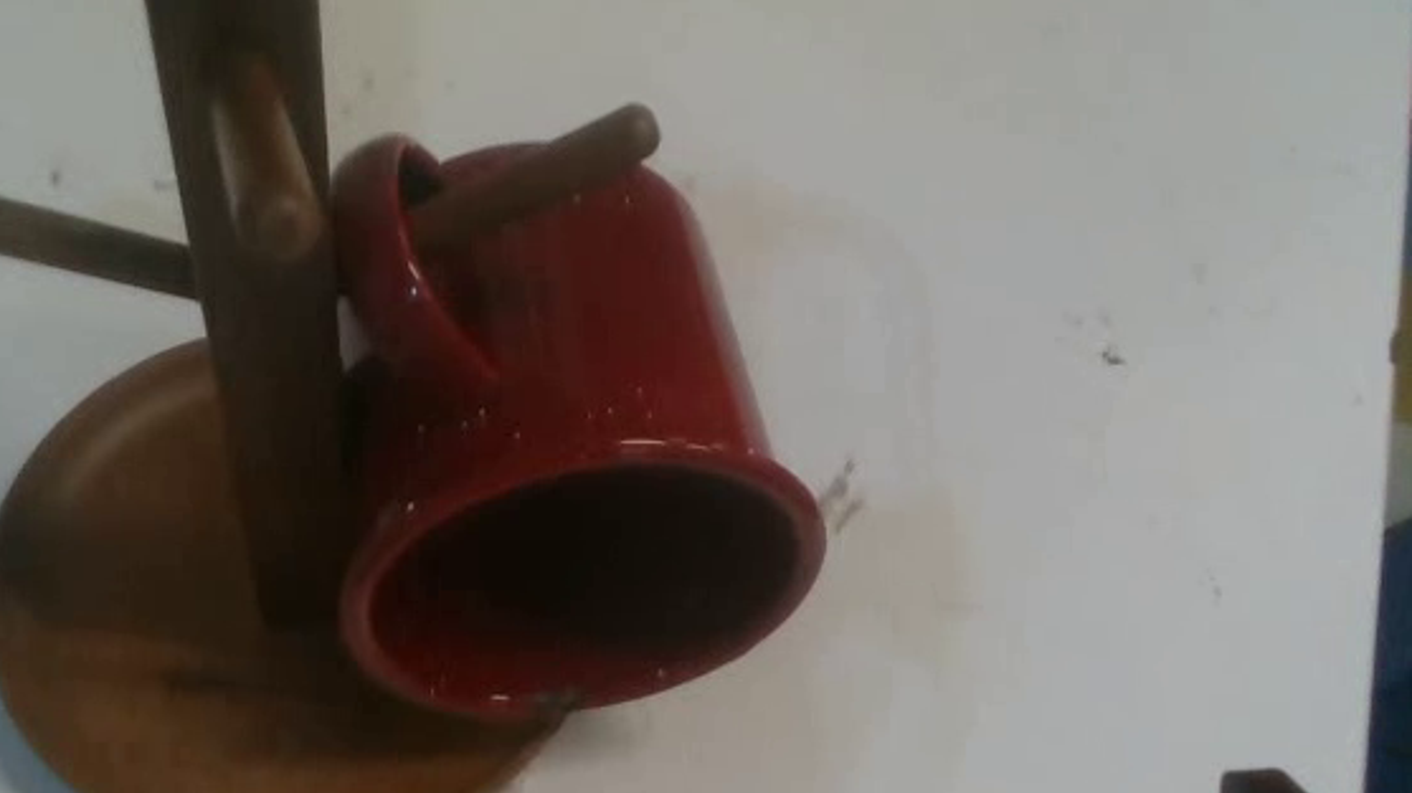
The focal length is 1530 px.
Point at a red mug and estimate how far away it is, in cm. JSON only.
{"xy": [581, 523], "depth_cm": 37.0}
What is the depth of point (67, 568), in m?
0.372
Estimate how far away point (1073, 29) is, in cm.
51.9
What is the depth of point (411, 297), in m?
0.267
